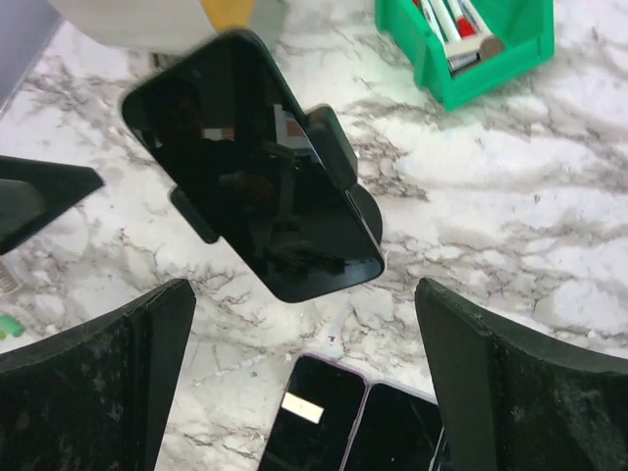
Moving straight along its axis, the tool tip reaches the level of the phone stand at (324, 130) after 5.5 cm.
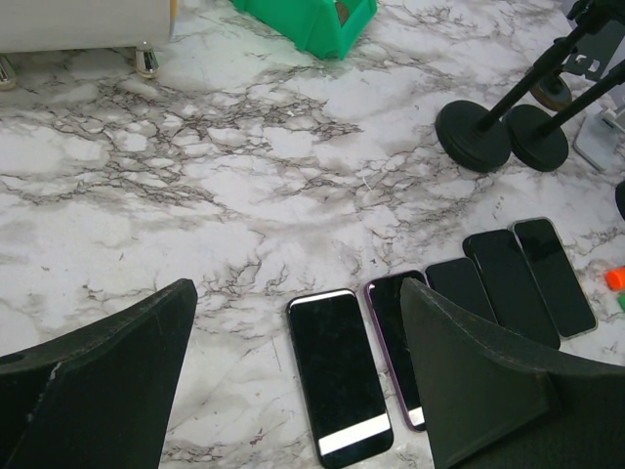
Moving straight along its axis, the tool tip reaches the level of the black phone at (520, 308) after 13.5 cm.
